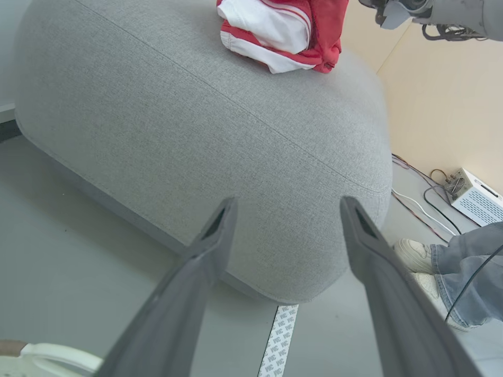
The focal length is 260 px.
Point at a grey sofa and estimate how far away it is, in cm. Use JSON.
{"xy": [185, 112], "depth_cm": 29.9}
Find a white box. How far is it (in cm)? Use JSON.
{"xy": [475, 199], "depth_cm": 124.0}
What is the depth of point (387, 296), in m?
0.071
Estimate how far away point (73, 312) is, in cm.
34.0
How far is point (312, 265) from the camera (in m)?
0.349
